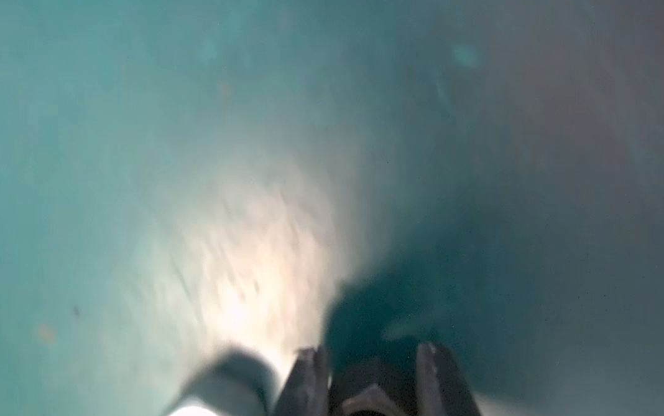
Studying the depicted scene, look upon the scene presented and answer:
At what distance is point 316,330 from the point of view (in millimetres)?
104

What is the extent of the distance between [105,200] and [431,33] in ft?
0.283

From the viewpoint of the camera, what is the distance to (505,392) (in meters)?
0.098

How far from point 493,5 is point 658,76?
0.114ft

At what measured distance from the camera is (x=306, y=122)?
0.305ft

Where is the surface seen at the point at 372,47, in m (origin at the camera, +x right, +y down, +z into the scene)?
(0.009, -0.032, 0.087)

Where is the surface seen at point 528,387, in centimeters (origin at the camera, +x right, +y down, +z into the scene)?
(4.4, 3.7, 9.7)

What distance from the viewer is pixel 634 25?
7.6 cm

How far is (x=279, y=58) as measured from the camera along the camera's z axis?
0.298 feet

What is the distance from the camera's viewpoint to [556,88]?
81 millimetres

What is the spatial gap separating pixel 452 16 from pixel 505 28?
0.011m

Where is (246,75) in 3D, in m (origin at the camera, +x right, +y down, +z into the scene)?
(-0.019, -0.028, 0.093)

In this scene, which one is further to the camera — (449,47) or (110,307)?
(110,307)

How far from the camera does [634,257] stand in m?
0.086

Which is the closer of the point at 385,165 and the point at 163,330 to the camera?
the point at 385,165

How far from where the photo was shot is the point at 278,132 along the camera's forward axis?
9.5 cm

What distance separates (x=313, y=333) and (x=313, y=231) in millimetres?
23

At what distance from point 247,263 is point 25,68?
2.77 inches

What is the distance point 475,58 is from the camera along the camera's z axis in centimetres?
8.3

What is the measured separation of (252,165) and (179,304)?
0.038 m
